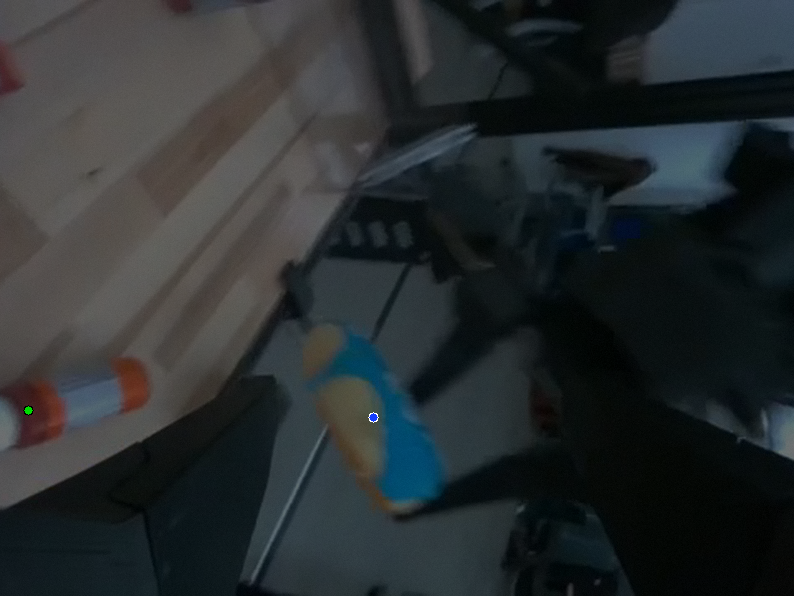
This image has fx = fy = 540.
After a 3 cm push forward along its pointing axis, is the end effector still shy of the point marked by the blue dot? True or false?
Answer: True.
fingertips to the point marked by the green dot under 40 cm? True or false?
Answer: True.
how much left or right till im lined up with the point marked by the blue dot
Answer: 1.2 cm to the left.
